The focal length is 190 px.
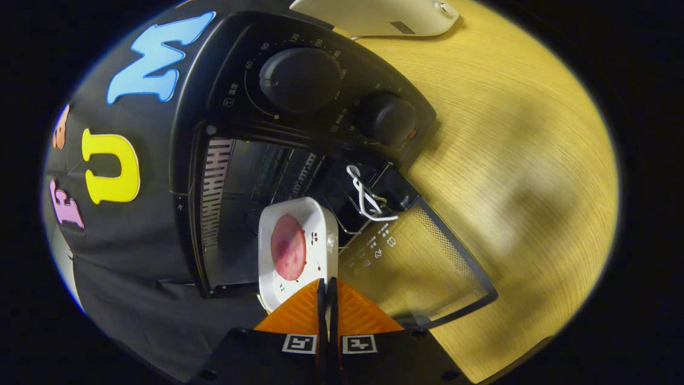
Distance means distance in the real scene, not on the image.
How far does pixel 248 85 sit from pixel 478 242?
0.19m

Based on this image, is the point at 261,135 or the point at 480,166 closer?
the point at 261,135

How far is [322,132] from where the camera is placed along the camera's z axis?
112 millimetres

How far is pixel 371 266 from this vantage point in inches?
7.88

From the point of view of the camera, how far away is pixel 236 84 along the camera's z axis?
6.8 cm

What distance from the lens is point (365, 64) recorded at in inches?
3.47

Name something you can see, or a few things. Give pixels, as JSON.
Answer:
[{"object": "small white square plate", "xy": [323, 222]}, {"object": "wooden table", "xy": [515, 162]}, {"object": "black toaster oven", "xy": [226, 65]}, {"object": "white appliance", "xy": [377, 8]}]

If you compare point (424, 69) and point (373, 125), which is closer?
point (373, 125)

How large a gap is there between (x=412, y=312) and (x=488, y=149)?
18.7 centimetres

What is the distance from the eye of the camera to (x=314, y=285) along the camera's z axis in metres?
0.12

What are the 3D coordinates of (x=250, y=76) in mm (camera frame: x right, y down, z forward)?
(-43, -65, 68)

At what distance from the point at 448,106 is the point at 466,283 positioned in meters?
0.19

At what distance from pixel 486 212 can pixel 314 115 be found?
15.0 cm

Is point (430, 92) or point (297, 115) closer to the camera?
point (297, 115)

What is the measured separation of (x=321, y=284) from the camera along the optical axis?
124 mm

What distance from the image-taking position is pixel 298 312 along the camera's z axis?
8.9 cm

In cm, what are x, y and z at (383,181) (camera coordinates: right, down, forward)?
(3.4, -1.1, 15.8)

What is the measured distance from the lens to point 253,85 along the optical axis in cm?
7.3
